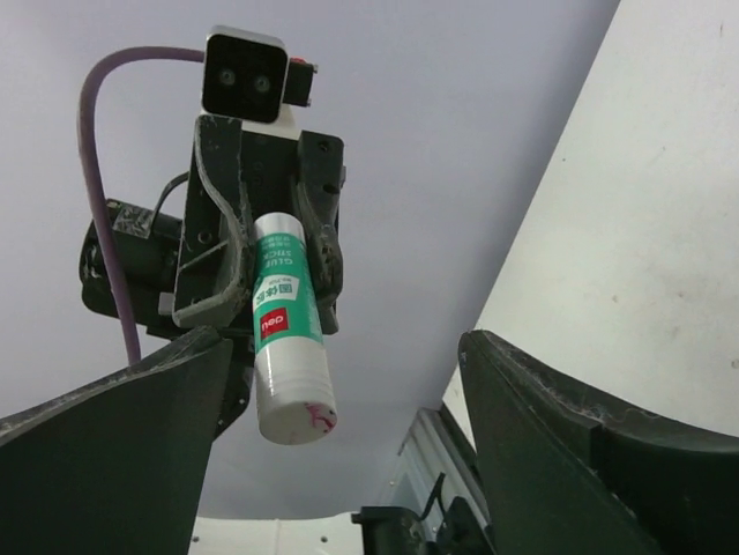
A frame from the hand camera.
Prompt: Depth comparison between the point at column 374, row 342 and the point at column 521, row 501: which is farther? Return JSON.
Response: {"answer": "point at column 374, row 342"}

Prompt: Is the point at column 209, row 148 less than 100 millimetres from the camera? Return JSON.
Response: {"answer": false}

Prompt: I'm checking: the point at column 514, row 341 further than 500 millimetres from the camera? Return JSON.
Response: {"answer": true}

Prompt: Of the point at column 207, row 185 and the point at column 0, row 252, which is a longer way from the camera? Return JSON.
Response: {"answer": "point at column 0, row 252"}

